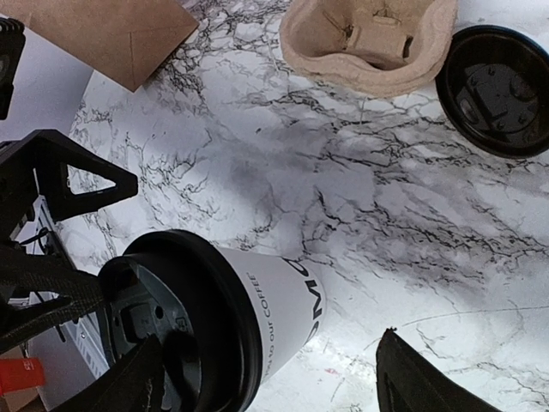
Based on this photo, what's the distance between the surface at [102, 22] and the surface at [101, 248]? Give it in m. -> 0.276
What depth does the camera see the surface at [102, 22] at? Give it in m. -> 0.238
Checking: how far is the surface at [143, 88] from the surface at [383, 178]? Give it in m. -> 0.317
